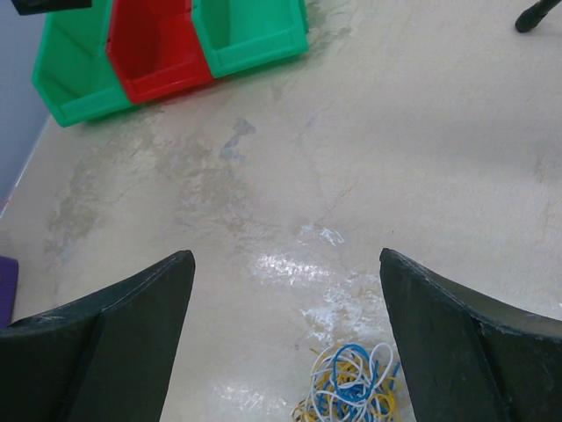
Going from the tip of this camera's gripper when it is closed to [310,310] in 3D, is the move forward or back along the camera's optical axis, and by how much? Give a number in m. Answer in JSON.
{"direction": "forward", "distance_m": 0.169}

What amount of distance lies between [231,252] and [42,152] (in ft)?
1.230

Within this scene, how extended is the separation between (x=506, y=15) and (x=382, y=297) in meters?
0.318

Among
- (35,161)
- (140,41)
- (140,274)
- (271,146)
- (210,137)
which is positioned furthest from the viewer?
(35,161)

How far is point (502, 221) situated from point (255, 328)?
24.0 centimetres

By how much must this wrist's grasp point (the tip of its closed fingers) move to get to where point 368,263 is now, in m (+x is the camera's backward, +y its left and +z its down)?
(-0.167, -0.075, 0.025)

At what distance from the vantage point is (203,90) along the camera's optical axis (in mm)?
453

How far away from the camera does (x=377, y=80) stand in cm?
37.6

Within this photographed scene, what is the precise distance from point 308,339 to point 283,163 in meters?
0.184

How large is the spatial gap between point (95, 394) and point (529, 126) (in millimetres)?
373

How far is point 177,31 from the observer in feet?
1.662

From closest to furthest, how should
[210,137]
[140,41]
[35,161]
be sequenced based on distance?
[210,137] < [140,41] < [35,161]

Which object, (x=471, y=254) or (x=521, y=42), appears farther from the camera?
(x=521, y=42)

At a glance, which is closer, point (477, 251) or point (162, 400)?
point (162, 400)

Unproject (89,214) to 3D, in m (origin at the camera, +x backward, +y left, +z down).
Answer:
(-0.446, 0.259, -0.003)

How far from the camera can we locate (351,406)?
10.11 inches

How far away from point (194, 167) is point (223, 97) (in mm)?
100

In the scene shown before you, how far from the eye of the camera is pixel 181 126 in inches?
17.50

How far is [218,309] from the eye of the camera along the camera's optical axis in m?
0.348

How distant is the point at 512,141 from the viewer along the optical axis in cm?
31.1

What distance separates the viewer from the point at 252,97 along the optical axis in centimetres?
42.3

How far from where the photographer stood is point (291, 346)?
0.314m

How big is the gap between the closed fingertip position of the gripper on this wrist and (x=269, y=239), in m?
0.206

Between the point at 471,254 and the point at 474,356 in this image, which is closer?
the point at 474,356

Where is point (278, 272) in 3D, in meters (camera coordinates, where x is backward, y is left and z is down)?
(-0.340, 0.009, 0.055)

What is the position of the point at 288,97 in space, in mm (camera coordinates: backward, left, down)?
(-406, -1, -140)

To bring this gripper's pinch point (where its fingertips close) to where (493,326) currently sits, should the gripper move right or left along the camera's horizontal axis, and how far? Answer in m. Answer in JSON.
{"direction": "right", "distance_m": 0.042}
